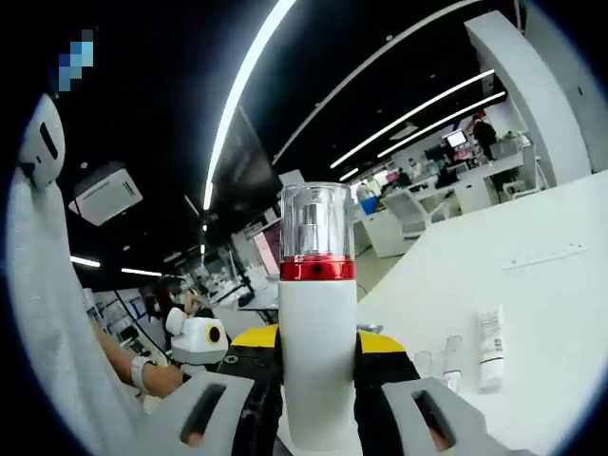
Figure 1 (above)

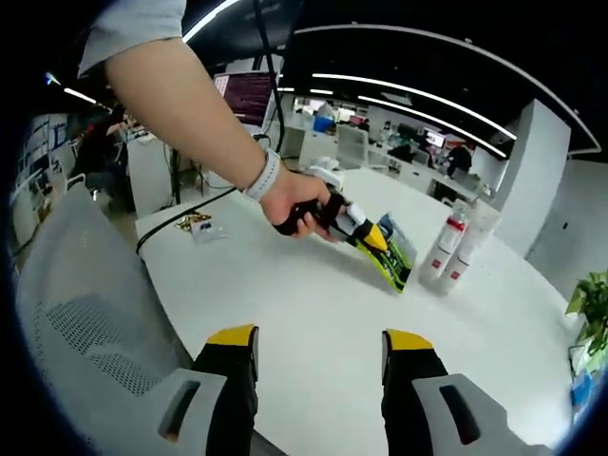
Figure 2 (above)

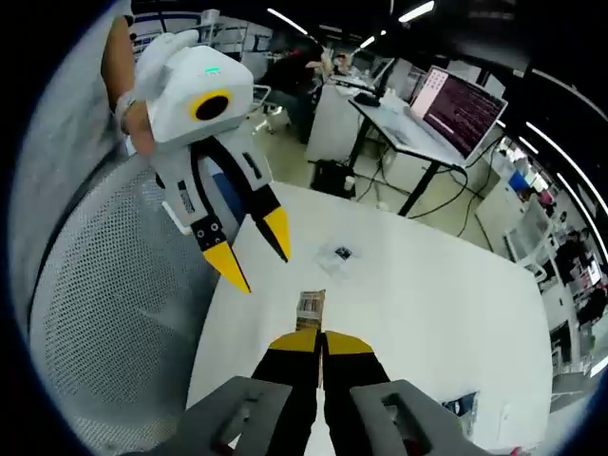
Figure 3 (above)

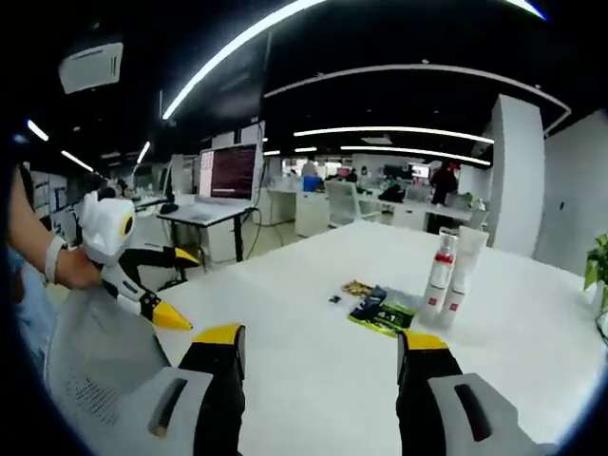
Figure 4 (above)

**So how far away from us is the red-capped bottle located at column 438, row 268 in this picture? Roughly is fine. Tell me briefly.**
313 mm, roughly.

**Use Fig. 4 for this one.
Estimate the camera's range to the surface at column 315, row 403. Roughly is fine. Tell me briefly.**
I'd say 182 mm.

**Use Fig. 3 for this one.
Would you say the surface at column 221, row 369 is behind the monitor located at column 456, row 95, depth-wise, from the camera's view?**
No.

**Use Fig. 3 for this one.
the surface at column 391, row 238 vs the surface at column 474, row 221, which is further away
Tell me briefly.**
The surface at column 474, row 221 is the farther one.

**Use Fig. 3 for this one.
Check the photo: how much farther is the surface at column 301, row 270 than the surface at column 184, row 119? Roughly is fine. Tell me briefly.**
188 mm.

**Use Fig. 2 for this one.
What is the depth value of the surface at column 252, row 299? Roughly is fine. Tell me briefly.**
The surface at column 252, row 299 sits about 243 mm away.

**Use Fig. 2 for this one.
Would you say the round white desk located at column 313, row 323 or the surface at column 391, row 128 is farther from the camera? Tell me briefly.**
The surface at column 391, row 128 sits farther back.

